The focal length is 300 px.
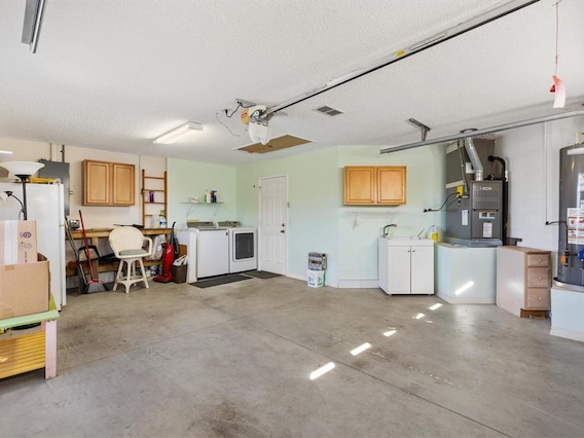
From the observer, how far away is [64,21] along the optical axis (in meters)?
1.95

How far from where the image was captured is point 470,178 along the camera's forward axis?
173 inches

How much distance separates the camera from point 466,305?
418 cm

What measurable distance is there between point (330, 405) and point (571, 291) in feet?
9.29

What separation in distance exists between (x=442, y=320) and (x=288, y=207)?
3491mm

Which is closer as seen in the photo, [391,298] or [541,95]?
[541,95]

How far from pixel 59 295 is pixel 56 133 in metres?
2.34

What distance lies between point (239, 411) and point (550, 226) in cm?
416

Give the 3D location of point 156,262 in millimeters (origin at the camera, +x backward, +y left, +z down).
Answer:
(-5997, 2619, 849)

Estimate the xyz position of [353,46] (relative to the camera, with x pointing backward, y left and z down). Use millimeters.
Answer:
(-2183, -444, -1245)

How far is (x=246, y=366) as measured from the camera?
103 inches

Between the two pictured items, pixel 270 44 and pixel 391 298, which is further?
pixel 391 298

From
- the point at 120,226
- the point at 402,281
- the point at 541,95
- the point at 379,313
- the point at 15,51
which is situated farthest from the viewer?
the point at 120,226

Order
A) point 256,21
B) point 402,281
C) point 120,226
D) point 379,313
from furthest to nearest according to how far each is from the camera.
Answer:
point 120,226 → point 402,281 → point 379,313 → point 256,21

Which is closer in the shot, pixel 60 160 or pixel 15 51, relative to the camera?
pixel 15 51

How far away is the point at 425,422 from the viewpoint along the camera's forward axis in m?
1.88

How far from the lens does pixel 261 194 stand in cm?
679

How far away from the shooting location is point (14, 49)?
7.46 feet

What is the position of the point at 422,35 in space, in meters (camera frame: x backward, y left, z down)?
(-2.03, -0.88, -1.24)

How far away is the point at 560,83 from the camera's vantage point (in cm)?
179

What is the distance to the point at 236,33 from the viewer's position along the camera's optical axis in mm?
2041

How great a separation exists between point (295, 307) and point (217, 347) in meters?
1.42

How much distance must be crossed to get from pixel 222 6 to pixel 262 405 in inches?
99.8
